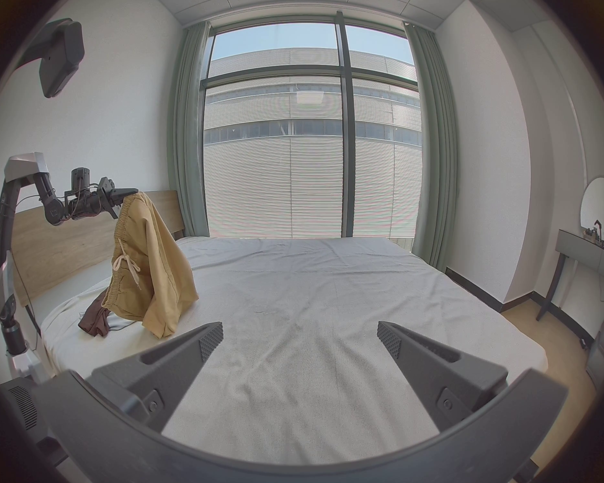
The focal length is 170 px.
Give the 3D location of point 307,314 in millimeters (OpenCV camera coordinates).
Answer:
(20, 241, 523)

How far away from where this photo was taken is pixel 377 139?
4.305 feet

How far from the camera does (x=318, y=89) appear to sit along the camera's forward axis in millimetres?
1270

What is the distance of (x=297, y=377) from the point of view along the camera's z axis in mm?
310

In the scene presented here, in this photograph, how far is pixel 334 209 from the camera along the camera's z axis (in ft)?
5.158

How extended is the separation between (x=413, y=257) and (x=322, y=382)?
3.283 ft

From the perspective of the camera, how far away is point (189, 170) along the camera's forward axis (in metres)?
1.267

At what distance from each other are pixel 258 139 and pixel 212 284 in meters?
1.359

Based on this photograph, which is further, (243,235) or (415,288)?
(243,235)

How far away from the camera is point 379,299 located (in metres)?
0.582

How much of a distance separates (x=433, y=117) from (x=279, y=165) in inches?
61.52

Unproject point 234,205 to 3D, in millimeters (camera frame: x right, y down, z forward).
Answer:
(-653, -353, 1529)

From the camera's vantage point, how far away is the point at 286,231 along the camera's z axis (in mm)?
1604

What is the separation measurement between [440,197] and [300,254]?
1419 millimetres

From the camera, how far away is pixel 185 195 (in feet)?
4.396

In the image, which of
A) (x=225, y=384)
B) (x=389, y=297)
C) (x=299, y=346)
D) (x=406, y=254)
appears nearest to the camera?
(x=225, y=384)

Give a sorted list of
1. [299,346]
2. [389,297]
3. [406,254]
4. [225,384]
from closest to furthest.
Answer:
[225,384], [299,346], [389,297], [406,254]

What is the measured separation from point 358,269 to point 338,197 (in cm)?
90.2

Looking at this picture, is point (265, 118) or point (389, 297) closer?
point (389, 297)

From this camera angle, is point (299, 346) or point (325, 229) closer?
point (299, 346)

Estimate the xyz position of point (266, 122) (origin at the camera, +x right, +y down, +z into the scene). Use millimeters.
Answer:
(-338, -1123, 1353)

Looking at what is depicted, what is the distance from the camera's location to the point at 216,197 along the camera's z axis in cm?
150.8

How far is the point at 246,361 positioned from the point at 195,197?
59.17 inches
